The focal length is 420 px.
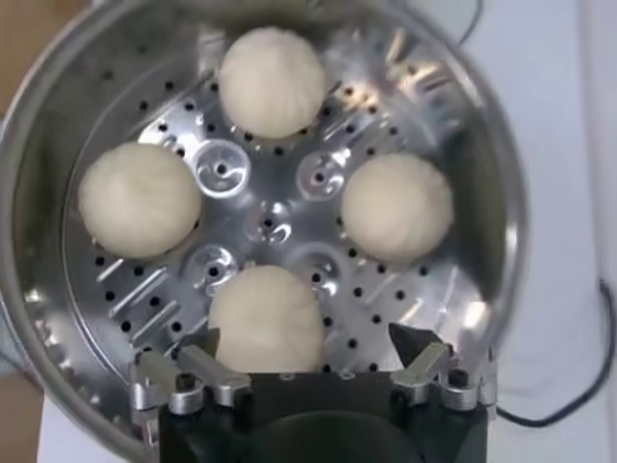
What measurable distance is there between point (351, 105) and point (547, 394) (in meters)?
0.38

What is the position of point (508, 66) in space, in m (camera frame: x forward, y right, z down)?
(0.511, 0.240, -0.199)

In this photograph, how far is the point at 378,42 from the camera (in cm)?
28.2

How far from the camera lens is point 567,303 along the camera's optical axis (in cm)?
46.8

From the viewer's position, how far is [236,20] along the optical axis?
0.28 m

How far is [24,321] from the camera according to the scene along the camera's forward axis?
19.8 centimetres

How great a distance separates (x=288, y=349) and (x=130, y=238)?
115 millimetres

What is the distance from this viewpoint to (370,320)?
0.29 metres

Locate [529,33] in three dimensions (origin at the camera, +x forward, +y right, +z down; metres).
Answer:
(0.522, 0.271, -0.243)

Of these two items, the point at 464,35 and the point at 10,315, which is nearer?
the point at 10,315

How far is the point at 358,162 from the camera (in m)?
0.30

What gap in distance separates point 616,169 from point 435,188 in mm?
352

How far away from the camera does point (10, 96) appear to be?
1.16 m

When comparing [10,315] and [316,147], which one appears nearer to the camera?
[10,315]

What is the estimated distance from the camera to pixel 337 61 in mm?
307

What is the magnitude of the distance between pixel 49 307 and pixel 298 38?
23.2 centimetres

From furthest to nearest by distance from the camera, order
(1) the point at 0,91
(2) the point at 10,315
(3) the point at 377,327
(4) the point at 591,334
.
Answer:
(1) the point at 0,91 > (4) the point at 591,334 > (3) the point at 377,327 > (2) the point at 10,315

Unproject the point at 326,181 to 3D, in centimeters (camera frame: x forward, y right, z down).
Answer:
(30.0, 1.2, -3.5)

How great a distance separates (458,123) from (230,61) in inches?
6.16

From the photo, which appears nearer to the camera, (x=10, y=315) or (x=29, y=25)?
(x=10, y=315)

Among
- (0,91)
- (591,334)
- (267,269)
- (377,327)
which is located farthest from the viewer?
(0,91)

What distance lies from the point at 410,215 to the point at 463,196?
4.8cm

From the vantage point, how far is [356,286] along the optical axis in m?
0.30
